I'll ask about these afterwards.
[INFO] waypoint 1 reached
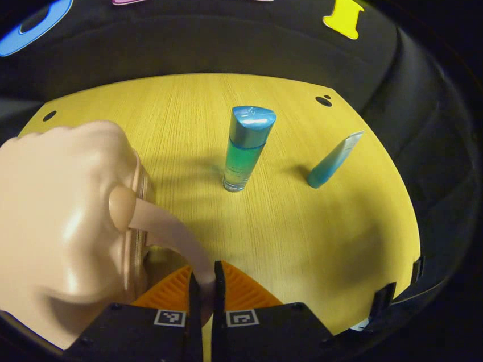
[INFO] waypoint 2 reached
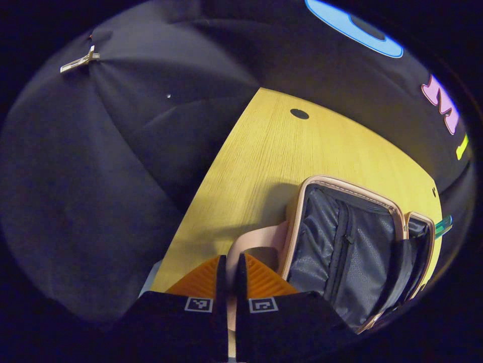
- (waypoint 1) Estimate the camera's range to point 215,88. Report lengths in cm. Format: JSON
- {"result_cm": 42.4}
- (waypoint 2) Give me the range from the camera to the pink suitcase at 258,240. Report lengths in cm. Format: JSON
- {"result_cm": 16.1}
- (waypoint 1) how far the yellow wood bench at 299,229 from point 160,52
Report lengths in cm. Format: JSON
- {"result_cm": 55.3}
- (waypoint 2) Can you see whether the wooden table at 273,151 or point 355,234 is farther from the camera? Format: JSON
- {"result": "wooden table at 273,151"}
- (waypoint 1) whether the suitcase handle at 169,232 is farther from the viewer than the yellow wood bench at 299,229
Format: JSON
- {"result": false}
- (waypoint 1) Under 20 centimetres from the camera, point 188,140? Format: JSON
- {"result": false}
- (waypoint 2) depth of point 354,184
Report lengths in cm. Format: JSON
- {"result_cm": 18.8}
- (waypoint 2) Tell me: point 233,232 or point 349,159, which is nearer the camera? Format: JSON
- {"result": "point 233,232"}
